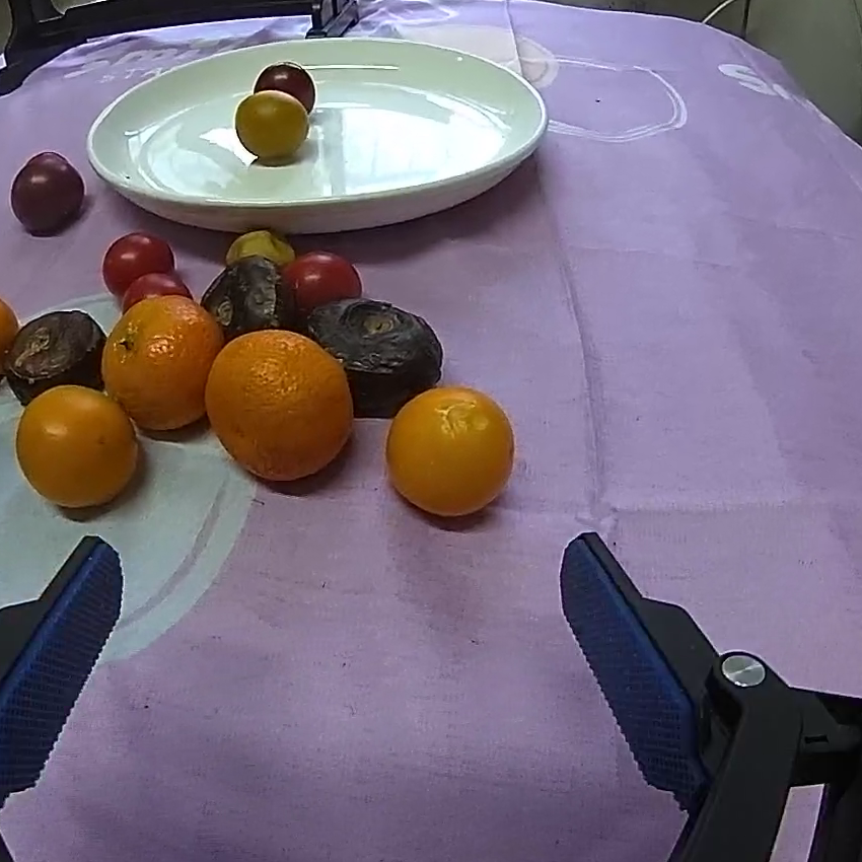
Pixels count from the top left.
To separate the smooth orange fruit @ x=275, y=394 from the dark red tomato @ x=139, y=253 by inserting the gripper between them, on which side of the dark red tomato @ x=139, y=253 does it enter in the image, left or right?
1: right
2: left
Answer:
1: right
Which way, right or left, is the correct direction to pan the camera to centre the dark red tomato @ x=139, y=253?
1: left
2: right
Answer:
1: left
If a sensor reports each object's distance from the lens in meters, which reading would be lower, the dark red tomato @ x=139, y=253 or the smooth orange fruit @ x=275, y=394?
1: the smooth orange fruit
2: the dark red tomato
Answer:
1: the smooth orange fruit
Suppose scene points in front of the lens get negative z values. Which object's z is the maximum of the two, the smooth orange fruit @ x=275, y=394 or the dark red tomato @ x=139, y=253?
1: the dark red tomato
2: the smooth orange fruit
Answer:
2: the smooth orange fruit
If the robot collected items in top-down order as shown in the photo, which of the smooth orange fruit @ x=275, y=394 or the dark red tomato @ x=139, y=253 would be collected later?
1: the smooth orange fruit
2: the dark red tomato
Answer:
1: the smooth orange fruit
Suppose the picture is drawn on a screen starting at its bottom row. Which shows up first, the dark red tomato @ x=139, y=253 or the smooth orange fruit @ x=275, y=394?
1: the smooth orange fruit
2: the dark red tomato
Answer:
1: the smooth orange fruit
